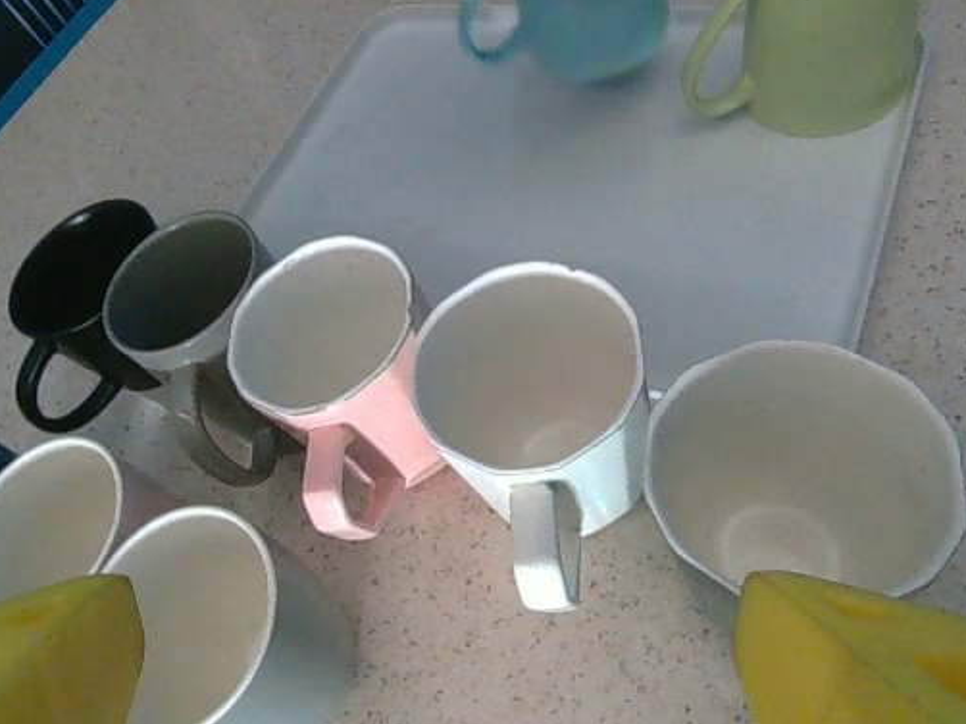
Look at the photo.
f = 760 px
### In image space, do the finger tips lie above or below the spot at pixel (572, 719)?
Above

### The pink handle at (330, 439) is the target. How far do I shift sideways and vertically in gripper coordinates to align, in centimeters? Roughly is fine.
4 centimeters to the left, 9 centimeters down

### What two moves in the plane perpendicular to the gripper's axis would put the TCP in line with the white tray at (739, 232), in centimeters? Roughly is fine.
16 centimeters to the right, 5 centimeters down

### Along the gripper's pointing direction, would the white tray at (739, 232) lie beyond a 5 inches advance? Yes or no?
Yes

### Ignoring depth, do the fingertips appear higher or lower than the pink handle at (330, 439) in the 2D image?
Lower

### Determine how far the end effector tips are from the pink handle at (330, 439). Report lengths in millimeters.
195 millimeters

